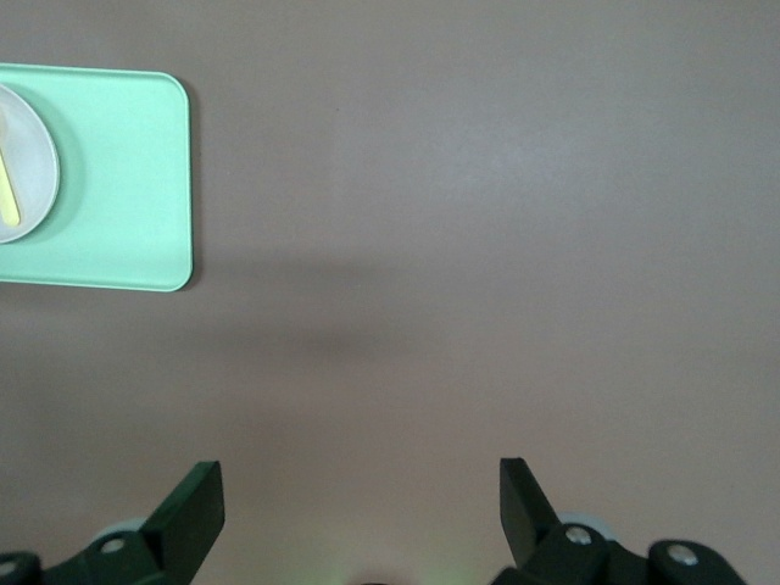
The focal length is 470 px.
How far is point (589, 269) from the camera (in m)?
0.58
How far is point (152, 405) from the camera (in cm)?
65.0
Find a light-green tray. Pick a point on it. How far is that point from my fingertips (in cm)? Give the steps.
Where the fingertips would meet: pixel (361, 466), depth ≈ 16.4 cm
Light-green tray: pixel (117, 226), depth ≈ 60.0 cm
Forward = object depth - fingertip depth = 60.0 - 16.4 = 43.6 cm
Right of the fingertips ≈ -34.2 cm
Down from the fingertips ≈ -14.7 cm
Straight-line distance = sqrt(forward^2 + right^2 + down^2) = sqrt(43.6^2 + (-34.2)^2 + (-14.7)^2) = 57.3 cm
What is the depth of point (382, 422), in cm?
63.9
